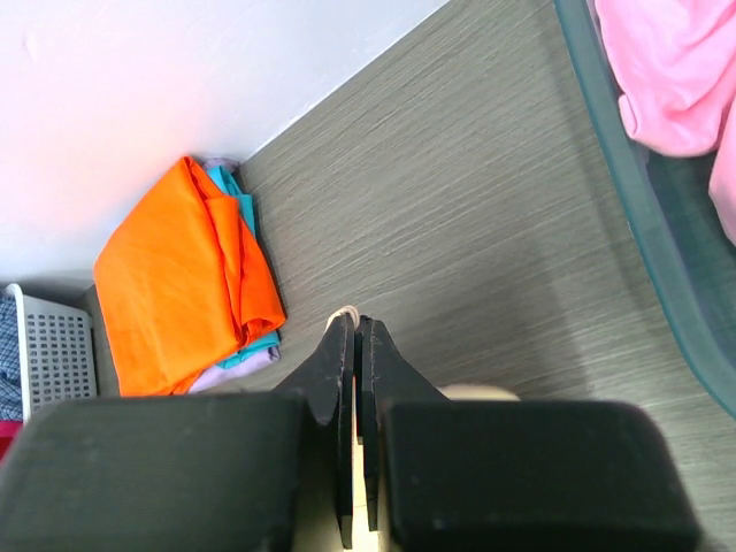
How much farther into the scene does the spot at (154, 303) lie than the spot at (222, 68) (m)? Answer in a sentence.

The spot at (154, 303) sits deeper in the scene than the spot at (222, 68), by 0.114 m.

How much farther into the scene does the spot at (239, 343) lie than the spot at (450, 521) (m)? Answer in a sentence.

The spot at (239, 343) sits deeper in the scene than the spot at (450, 521), by 0.379 m.

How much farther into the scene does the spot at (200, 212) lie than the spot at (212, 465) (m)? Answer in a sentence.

The spot at (200, 212) sits deeper in the scene than the spot at (212, 465), by 0.411 m.

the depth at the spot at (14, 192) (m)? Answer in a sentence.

The spot at (14, 192) is at a depth of 0.442 m.

